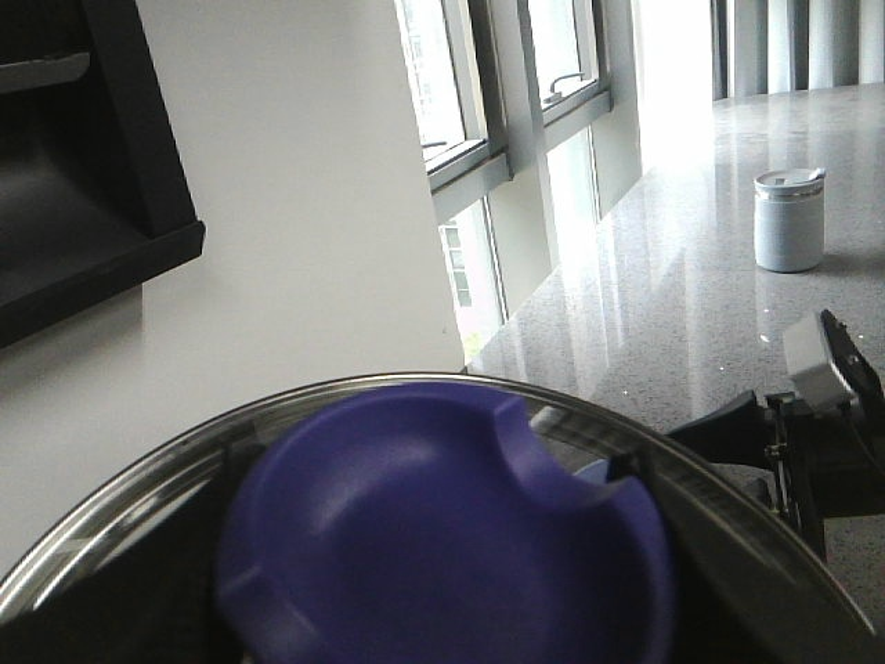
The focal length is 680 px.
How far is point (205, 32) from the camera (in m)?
0.494
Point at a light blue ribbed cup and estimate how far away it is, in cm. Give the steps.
Location: (788, 220)
Edges: (788, 272), (790, 169)
Apparent size = √((790 − 788)² + (272 − 169)²) = 103 px
Actual size ≈ 14.6 cm
Depth = focal length × actual size / apparent size = 680 × 14.6 / 103 = 96.4 cm
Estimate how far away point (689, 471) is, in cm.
16.8
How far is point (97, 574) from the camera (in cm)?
7.2
